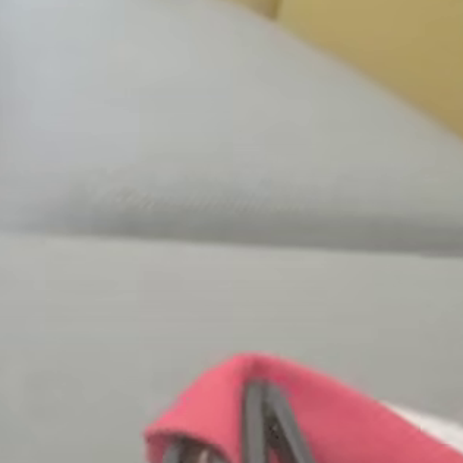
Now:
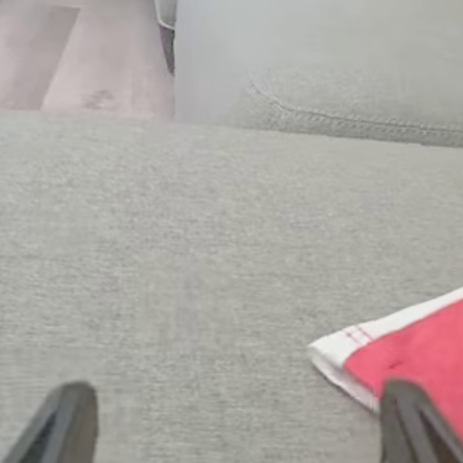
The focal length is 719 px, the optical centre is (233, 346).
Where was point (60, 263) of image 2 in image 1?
out of view
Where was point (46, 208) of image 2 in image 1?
out of view
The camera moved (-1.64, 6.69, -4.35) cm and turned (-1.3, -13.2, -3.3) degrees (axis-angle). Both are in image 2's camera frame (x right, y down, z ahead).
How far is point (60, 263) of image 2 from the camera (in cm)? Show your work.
In image 1: out of view, so can't triangulate
Depth: about 25.0 cm
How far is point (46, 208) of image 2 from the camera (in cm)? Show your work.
In image 1: out of view, so can't triangulate
Depth: about 28.3 cm
